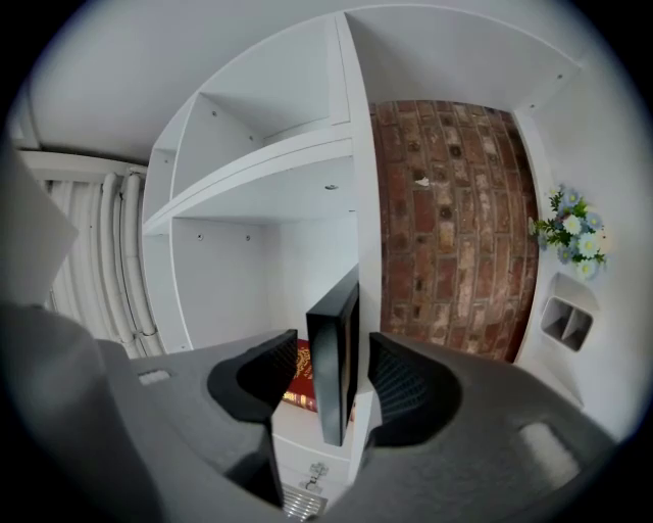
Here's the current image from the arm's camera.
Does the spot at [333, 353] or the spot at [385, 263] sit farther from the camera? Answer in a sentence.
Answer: Out of the spot at [333, 353] and the spot at [385, 263], the one further from the camera is the spot at [385, 263].
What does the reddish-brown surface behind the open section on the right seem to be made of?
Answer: Brick, or a brick-patterned covering
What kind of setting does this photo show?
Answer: Indoors, at a white shelving unit
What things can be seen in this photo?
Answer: A gripper, a dark flat object between its jaws, white shelves, a red book-like object, a brick-patterned panel, flowers, a small divided holder and white pipes.
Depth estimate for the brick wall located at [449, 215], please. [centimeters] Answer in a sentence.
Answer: The camera is separated from the brick wall located at [449, 215] by 33.7 cm.
